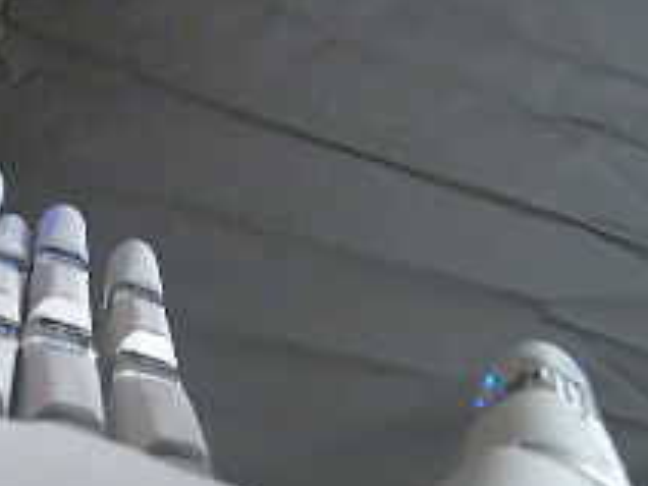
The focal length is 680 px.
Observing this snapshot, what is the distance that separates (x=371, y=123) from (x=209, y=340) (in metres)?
0.244

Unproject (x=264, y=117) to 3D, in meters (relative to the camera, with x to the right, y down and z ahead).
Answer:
(-0.056, -0.101, 0.609)

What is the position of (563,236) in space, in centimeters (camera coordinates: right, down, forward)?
(21.5, -0.3, 74.6)

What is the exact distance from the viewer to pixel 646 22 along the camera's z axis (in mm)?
841

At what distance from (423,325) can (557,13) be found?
33.9 cm

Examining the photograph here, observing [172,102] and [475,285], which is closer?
[172,102]

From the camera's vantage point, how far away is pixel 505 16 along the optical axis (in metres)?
0.756

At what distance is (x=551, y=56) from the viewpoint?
30.51 inches

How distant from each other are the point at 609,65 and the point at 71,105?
55.6 centimetres

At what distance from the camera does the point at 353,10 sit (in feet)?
2.204

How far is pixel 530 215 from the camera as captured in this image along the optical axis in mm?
731

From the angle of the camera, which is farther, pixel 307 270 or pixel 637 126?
pixel 637 126

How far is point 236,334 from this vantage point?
565 mm

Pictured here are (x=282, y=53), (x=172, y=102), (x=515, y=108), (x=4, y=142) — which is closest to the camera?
(x=4, y=142)

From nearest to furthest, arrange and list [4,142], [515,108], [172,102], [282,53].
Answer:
[4,142] < [172,102] < [282,53] < [515,108]

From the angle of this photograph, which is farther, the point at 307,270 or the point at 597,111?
the point at 597,111

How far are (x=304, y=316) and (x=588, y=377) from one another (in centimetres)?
29.6

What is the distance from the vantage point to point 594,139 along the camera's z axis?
0.784m

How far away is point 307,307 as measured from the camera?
0.601m

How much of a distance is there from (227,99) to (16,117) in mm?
183

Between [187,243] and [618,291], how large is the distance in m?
0.440

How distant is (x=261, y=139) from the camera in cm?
60.5

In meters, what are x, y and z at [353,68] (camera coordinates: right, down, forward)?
(0.019, -0.146, 0.661)
